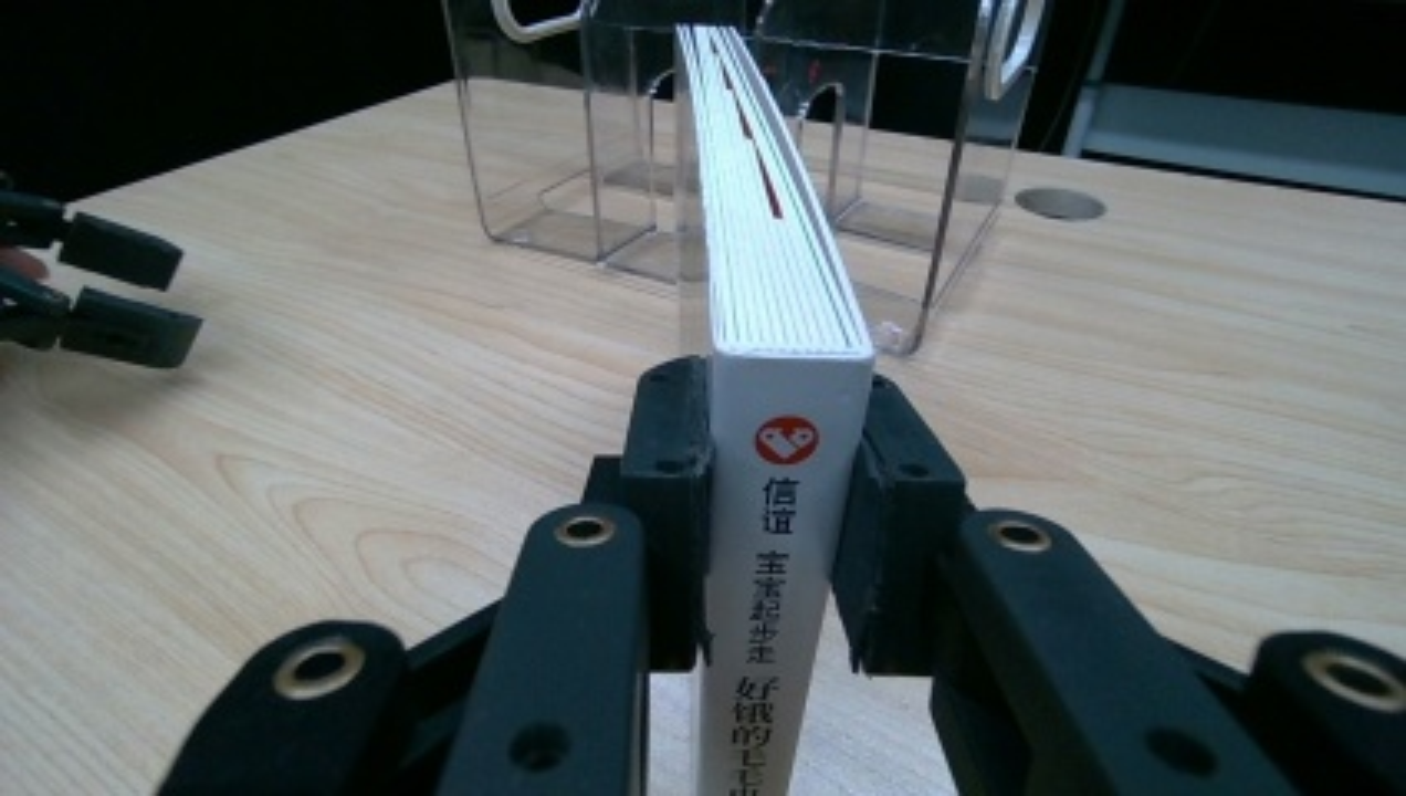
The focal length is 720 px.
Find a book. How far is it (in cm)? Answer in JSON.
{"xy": [770, 250], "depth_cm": 8.8}
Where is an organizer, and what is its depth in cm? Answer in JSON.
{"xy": [565, 184], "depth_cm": 42.8}
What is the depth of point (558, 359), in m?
0.30
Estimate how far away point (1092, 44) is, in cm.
152.8
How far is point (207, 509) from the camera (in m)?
0.23
